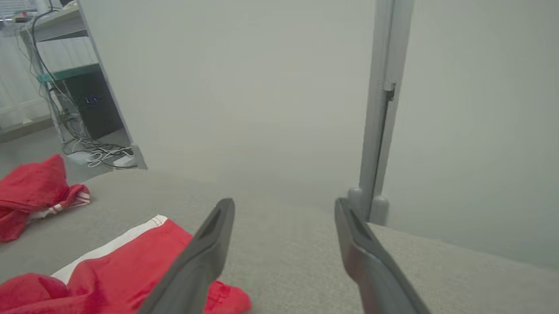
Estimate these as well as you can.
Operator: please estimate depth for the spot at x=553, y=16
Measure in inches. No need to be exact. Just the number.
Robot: 14
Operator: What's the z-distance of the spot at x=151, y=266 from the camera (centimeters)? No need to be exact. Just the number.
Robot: 28
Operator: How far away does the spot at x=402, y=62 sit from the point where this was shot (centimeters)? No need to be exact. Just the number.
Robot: 47
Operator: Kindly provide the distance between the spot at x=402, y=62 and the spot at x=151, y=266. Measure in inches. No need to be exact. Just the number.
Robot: 20
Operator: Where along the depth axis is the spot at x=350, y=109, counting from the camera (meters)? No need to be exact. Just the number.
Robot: 0.57
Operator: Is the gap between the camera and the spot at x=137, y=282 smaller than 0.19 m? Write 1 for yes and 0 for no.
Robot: 0
